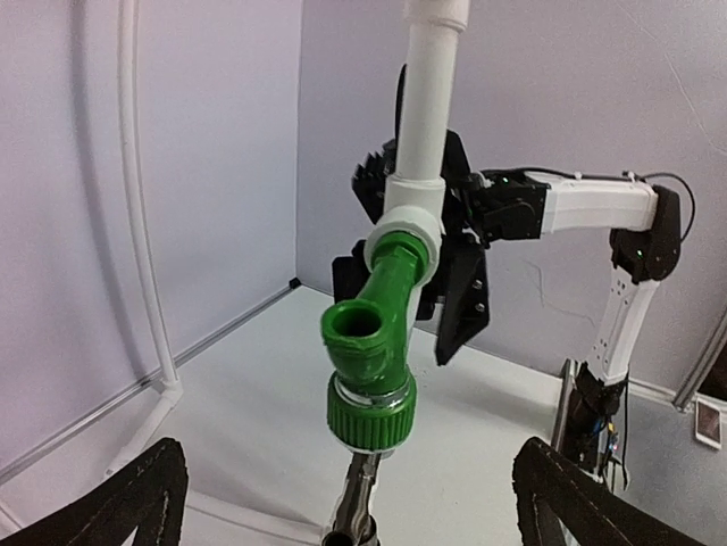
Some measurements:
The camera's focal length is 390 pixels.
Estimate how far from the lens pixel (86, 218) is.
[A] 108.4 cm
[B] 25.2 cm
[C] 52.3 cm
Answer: C
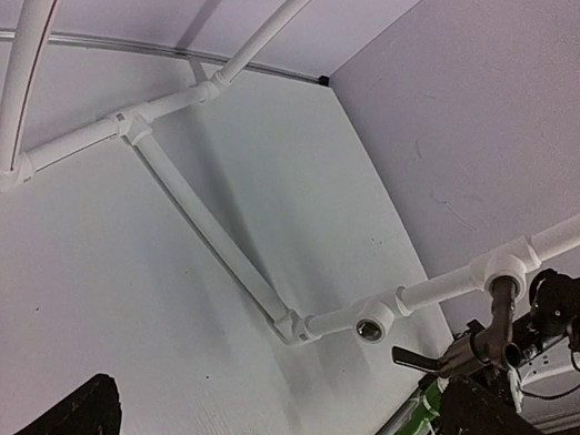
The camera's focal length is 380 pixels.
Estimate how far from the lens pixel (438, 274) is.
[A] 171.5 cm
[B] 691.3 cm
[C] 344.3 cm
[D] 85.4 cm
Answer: D
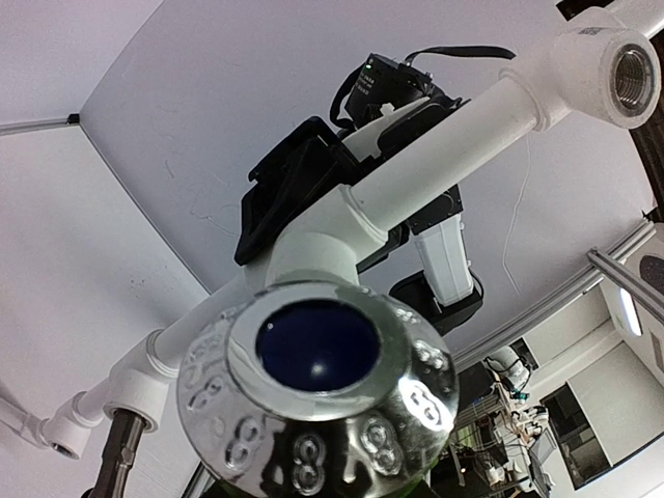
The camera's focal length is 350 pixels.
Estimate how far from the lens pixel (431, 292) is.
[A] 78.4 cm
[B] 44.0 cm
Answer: B
